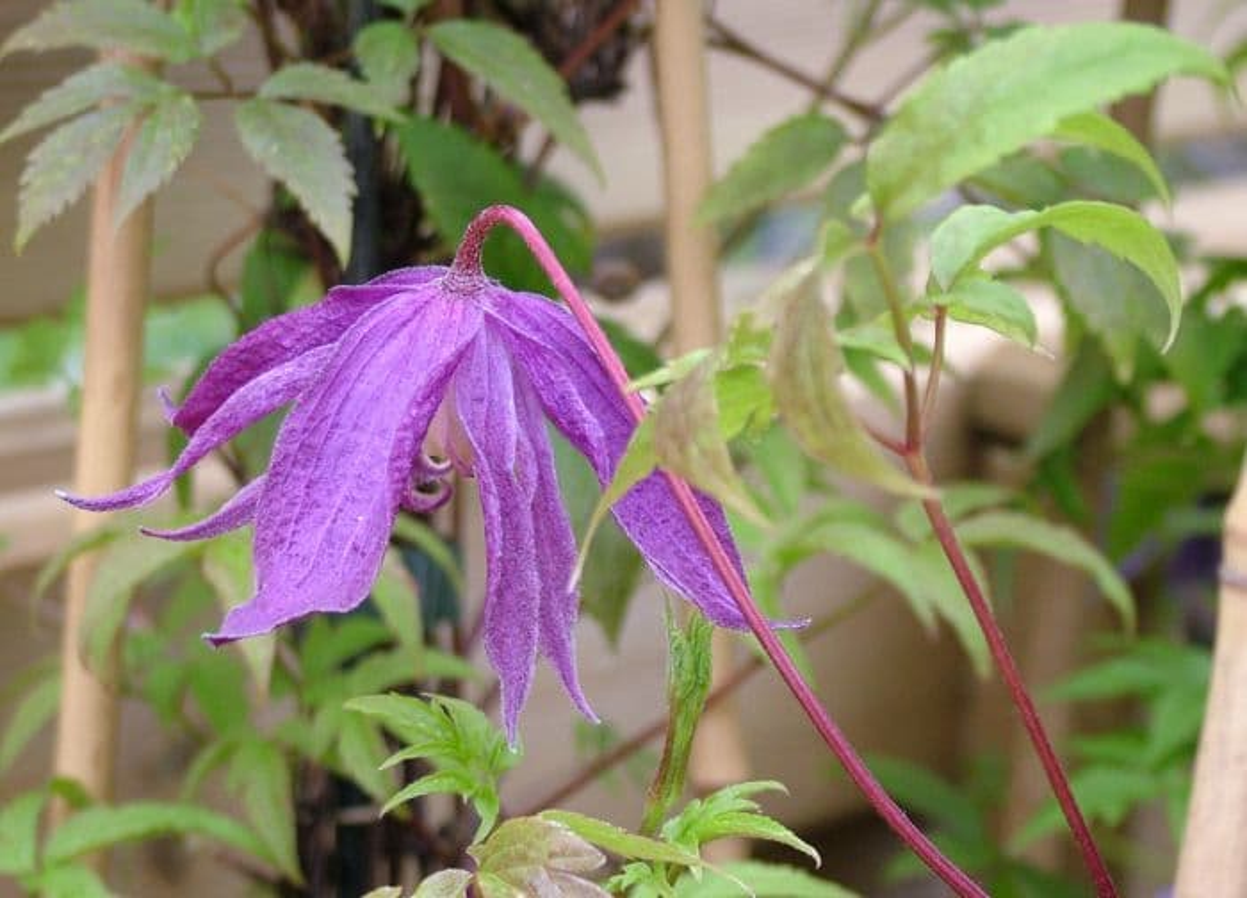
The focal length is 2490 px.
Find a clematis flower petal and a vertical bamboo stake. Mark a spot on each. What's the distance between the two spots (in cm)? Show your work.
Clematis flower petal: at (519, 526), depth ~ 25.5 cm
Vertical bamboo stake: at (102, 460), depth ~ 40.7 cm
Offset across the image ~ 7.5 cm
Depth offset = 40.7 - 25.5 = 15.2 cm
Total distance = sqrt(offset across the image**2 + depth offset**2) = sqrt(7.5**2 + 15.2**2) = 16.9 cm
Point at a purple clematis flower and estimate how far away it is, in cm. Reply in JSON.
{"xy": [403, 448], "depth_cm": 24.7}
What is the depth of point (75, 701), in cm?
42.3
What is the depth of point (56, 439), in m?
0.604
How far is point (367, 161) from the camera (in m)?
0.409
